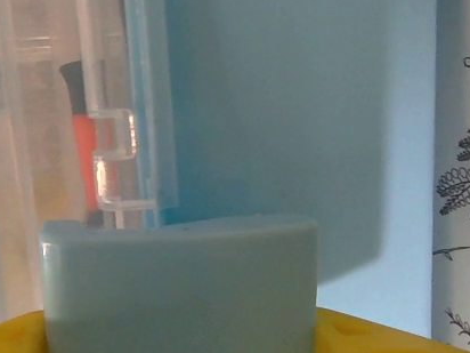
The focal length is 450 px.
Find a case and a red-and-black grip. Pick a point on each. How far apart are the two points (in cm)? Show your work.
Case: at (298, 61), depth ~ 9.6 cm
Red-and-black grip: at (83, 150), depth ~ 9.1 cm
Offset in the image plane ~ 4.9 cm
Depth offset = 9.6 - 9.1 = 0.5 cm
Straight-line distance = sqrt(offset in the image plane**2 + depth offset**2) = sqrt(4.9**2 + 0.5**2) = 4.9 cm
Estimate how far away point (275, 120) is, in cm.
9.6
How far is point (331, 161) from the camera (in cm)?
10.1
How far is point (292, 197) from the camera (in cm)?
9.9
